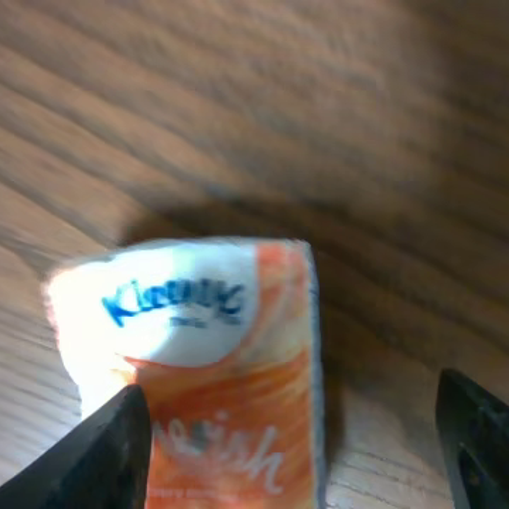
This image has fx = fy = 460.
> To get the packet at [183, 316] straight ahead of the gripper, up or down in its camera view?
up
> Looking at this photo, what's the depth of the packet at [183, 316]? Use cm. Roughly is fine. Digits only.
9
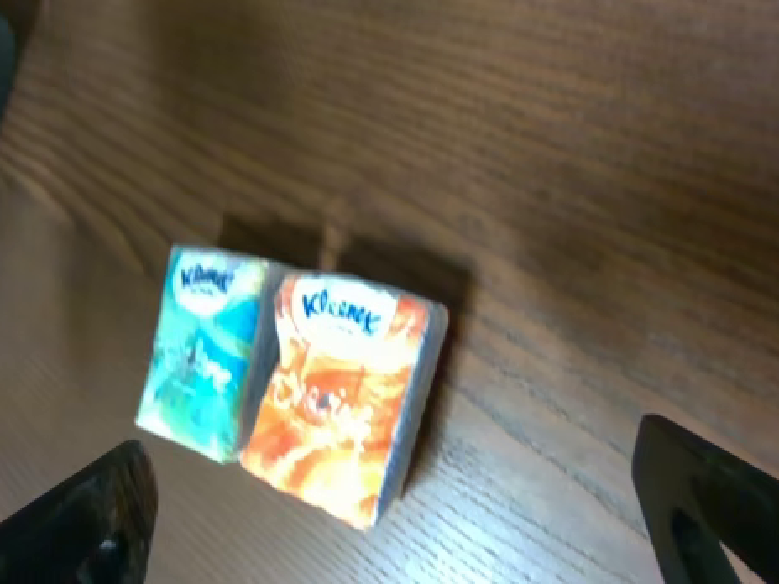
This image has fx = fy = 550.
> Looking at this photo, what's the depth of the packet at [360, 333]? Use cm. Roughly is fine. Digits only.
17
